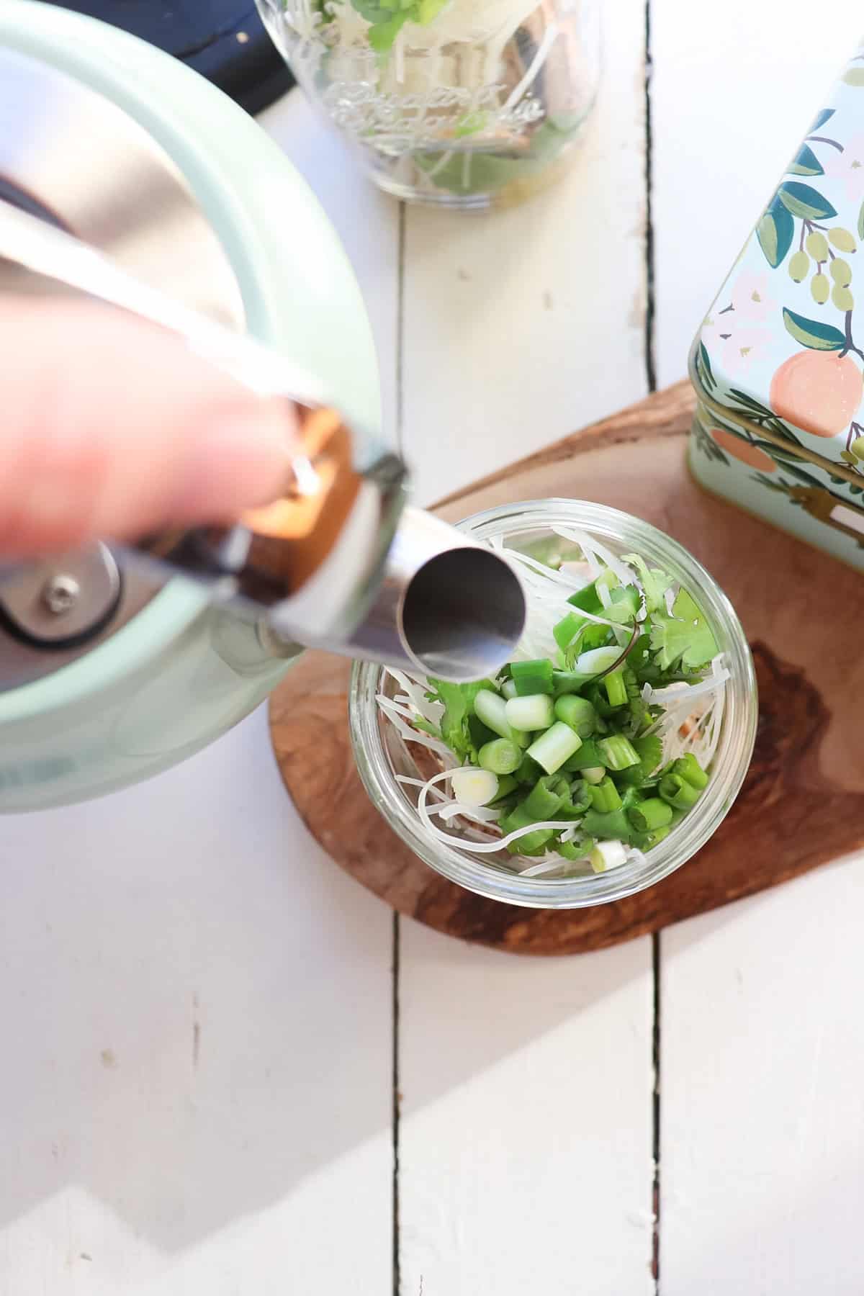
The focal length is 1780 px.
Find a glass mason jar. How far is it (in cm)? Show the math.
Pixel: (500, 865)
Opposite edges: (442, 873), (698, 565)
Apparent span = sqrt((698 - 442)^2 + (873 - 565)^2) = 400 px
Physical span: about 9.2 cm
Depth = focal length * physical span / apparent span = 1780 * 9.2 / 400 = 40.9 cm
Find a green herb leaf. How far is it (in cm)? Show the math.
Pixel: (683, 635)
Opposite edges: (679, 590), (687, 667)
Apparent span = sqrt((687 - 679)^2 + (667 - 590)^2) = 77 px
Physical span: about 1.8 cm
Depth = focal length * physical span / apparent span = 1780 * 1.8 / 77 = 41.6 cm
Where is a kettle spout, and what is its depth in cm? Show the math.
Pixel: (434, 607)
Opposite edges: (273, 628), (522, 594)
Apparent span = sqrt((522 - 273)^2 + (628 - 594)^2) = 251 px
Physical span: about 4.5 cm
Depth = focal length * physical span / apparent span = 1780 * 4.5 / 251 = 31.9 cm
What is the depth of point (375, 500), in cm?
27.9
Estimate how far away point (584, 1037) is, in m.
0.459
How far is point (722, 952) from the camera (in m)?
0.458
